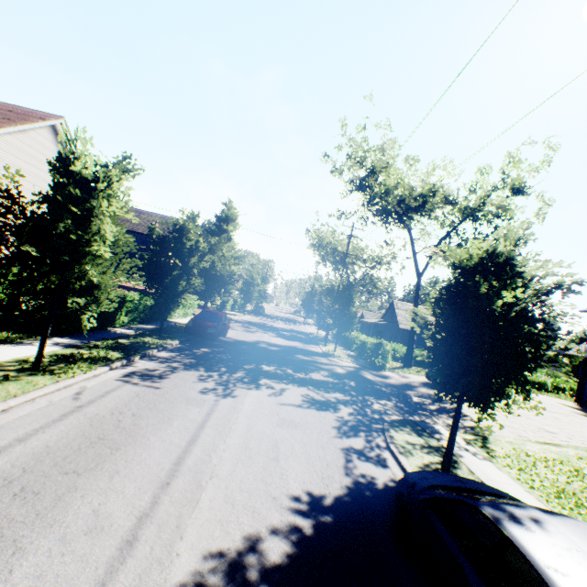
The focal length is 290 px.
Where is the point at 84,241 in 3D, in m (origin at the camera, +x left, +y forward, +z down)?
(5.15, 7.24, -1.28)

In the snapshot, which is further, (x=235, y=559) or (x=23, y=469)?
(x=23, y=469)

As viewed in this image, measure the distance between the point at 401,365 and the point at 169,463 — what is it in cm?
2522

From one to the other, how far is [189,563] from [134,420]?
3.86m

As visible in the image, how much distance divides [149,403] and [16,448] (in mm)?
2924

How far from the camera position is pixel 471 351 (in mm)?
6652

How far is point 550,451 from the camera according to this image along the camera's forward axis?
10453mm

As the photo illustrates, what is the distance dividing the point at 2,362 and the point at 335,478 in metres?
9.00

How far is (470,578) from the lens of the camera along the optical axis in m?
3.16

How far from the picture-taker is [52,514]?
3.84 m

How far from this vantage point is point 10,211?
6676 mm

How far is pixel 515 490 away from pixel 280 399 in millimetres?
6846

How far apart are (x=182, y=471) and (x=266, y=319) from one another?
39503 millimetres

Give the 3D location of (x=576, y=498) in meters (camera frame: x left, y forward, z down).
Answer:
(-7.55, 7.83, 5.47)

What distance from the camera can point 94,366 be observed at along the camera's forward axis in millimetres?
8914

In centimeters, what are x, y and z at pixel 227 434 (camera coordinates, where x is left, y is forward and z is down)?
(156, 700, 336)

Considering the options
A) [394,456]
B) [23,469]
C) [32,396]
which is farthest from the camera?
[394,456]

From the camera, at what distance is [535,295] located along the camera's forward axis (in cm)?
654

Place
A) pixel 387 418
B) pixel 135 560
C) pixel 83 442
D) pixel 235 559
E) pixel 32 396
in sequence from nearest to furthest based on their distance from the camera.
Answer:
pixel 135 560 → pixel 235 559 → pixel 83 442 → pixel 32 396 → pixel 387 418

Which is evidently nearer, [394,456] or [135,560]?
[135,560]

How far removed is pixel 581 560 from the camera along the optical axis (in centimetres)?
279

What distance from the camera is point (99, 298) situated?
27.4 ft

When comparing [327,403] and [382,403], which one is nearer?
[327,403]
